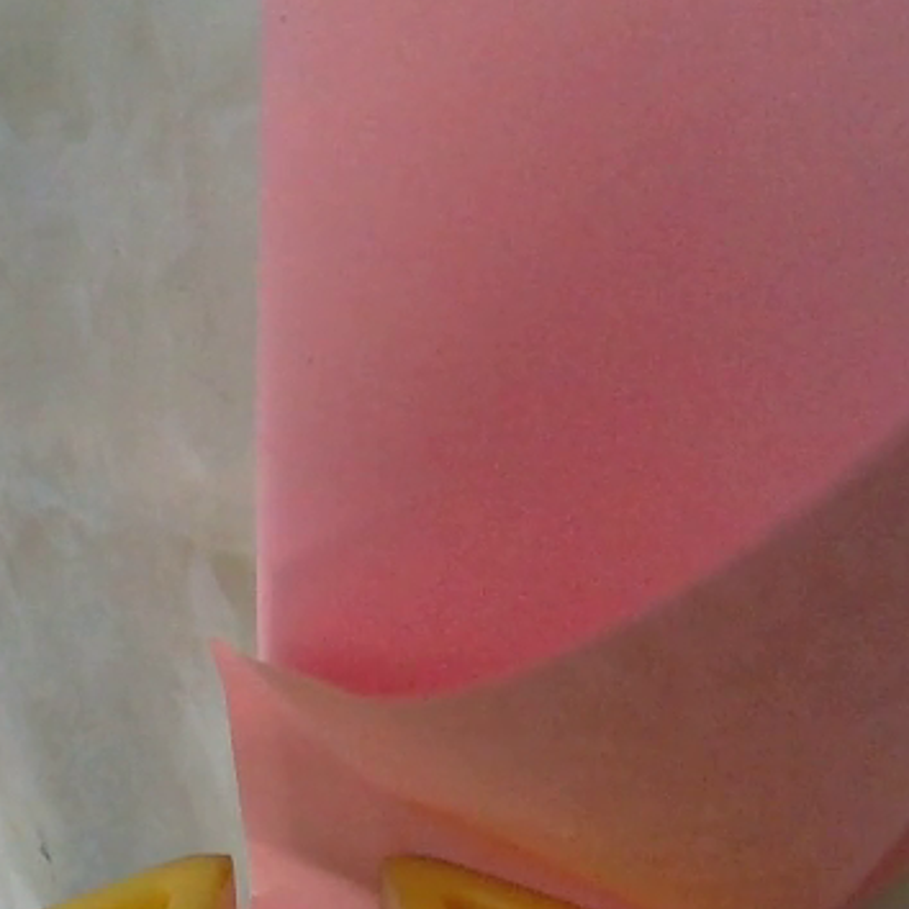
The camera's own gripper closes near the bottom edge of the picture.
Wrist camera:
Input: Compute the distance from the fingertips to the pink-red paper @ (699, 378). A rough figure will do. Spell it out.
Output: six centimetres
